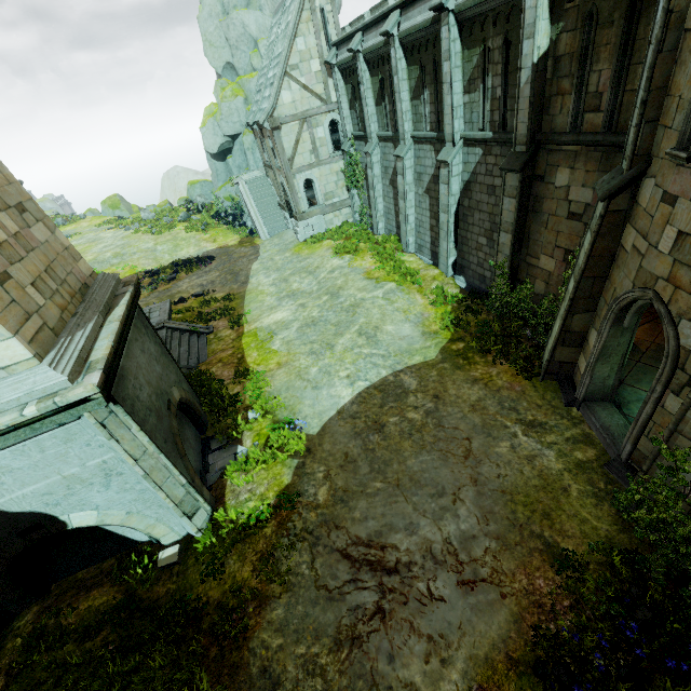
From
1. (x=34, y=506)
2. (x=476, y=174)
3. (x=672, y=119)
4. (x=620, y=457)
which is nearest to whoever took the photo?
(x=672, y=119)

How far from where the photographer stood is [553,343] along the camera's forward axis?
31.2 feet

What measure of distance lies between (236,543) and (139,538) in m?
2.49

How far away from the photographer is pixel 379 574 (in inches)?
284

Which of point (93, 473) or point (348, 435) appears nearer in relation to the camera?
point (93, 473)

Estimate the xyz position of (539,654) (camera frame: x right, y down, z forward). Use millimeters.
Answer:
(3234, 5162, 5766)

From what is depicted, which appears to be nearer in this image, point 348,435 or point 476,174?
point 348,435

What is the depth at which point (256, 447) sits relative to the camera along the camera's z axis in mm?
10547

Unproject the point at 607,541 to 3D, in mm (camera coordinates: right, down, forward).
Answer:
(5174, 3873, 6828)

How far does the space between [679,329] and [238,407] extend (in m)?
11.4

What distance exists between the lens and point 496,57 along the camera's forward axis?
10.6m

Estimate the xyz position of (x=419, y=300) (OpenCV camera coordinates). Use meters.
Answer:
(3.27, -1.98, 15.27)

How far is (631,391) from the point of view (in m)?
9.50

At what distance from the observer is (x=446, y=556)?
721 centimetres

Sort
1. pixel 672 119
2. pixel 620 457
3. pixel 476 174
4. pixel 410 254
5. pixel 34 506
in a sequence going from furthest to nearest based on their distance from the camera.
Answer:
pixel 410 254 → pixel 476 174 → pixel 620 457 → pixel 34 506 → pixel 672 119

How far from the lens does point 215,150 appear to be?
1345 inches

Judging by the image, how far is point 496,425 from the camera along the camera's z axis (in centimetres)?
952

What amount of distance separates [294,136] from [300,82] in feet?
9.10

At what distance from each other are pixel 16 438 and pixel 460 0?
52.3ft

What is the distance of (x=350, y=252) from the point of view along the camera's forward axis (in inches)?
798

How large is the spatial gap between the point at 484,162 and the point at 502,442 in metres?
9.82

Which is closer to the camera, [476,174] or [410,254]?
[476,174]

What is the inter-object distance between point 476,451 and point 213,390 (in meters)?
8.61
